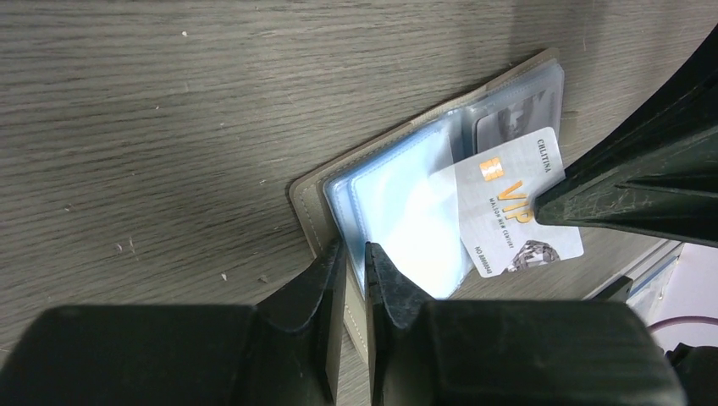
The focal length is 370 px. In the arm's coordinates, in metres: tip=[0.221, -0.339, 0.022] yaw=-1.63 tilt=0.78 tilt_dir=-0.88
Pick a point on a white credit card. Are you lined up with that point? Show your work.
White credit card: pixel (507, 173)
Going straight down, the gripper lands at: (352, 249)
Error right in the image ~ 0.071 m
Error up in the image ~ 0.024 m
Image right, in the arm's axes = (cos(yaw), sin(yaw)) = (cos(-1.63), sin(-1.63)) = (-0.059, -0.998)
Image up, in the arm's axes = (-sin(yaw), cos(yaw)) = (0.998, -0.059)
Move = error right * image right + error up * image up = 0.071 * (-0.059, -0.998) + 0.024 * (0.998, -0.059) = (0.020, -0.072) m
Target = tip + move = (0.221, -0.339) + (0.020, -0.072) = (0.241, -0.411) m
Length of the move = sqrt(0.020**2 + (-0.072)**2) = 0.075 m
Lined up (within 0.02 m)? 0.075 >= 0.02, so no
